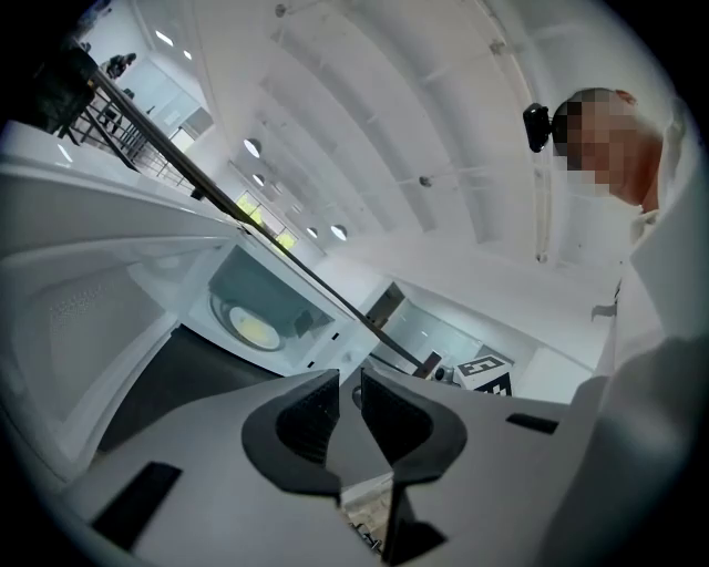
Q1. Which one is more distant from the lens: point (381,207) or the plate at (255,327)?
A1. point (381,207)

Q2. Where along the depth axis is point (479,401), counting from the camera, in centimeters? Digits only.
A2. 5.4

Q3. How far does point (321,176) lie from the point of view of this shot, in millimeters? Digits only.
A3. 4441

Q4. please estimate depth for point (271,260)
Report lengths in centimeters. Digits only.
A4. 31.1

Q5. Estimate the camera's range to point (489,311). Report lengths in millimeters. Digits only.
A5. 2454

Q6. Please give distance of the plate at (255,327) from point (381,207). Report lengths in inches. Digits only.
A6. 178.6

